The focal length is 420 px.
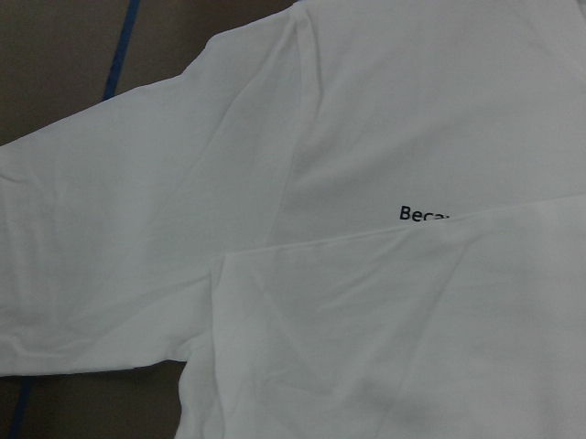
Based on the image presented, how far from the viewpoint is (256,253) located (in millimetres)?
276

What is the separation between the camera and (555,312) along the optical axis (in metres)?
0.226

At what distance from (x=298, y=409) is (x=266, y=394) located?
0.069 ft

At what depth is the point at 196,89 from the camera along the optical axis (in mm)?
317

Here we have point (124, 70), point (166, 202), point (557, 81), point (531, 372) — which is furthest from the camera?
point (124, 70)

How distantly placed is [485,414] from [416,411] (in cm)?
3.5

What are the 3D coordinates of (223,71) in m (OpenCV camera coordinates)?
(-0.052, -0.109, 0.314)

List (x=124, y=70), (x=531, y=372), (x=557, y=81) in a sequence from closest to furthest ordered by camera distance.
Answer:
(x=531, y=372) → (x=557, y=81) → (x=124, y=70)

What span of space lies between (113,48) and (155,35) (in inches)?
1.51

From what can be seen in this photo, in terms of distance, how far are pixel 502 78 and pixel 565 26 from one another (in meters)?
0.049

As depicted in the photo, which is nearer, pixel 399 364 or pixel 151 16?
pixel 399 364

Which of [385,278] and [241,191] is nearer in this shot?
[385,278]

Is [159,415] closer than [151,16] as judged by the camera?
Yes

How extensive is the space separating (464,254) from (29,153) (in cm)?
33.7

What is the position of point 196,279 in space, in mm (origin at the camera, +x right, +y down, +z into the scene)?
(-65, 41, 282)

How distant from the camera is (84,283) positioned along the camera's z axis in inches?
11.97

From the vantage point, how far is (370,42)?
0.950 ft

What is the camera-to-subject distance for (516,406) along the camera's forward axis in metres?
0.220

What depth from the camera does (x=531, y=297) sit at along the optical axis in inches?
9.07

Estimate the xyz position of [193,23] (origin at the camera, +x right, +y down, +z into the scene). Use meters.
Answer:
(-0.079, -0.153, 0.333)

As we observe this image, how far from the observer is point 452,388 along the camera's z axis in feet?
0.754

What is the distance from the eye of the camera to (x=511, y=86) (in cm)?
25.9

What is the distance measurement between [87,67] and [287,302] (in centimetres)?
25.9
